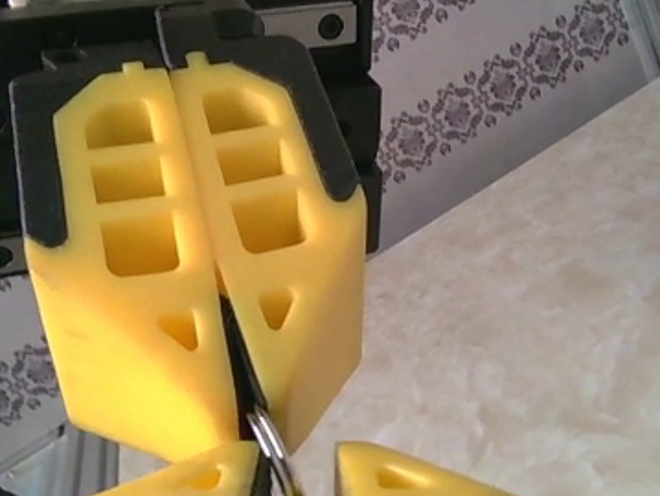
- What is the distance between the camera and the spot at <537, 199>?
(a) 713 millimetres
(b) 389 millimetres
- a
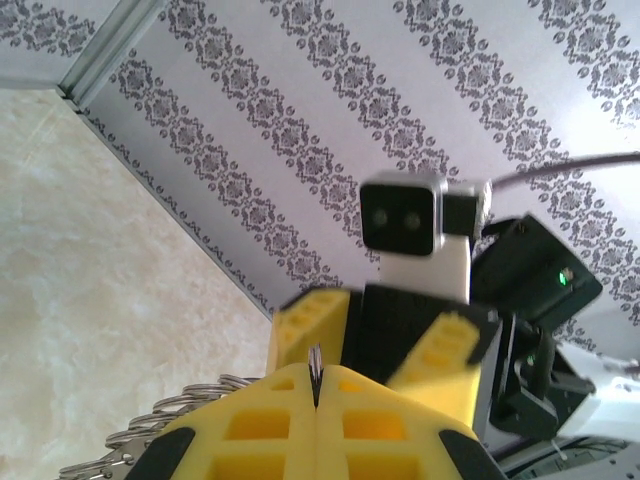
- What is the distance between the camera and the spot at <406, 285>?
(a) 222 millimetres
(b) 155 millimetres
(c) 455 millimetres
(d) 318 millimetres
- a
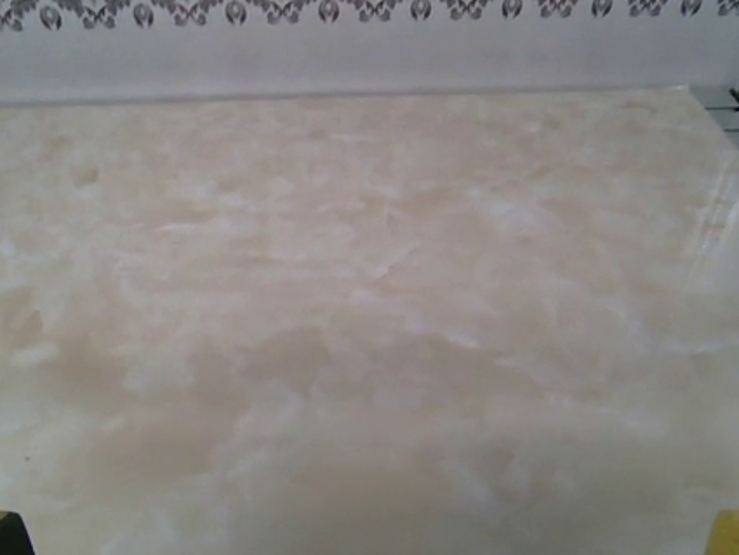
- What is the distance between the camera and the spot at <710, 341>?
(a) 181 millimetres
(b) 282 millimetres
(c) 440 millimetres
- b
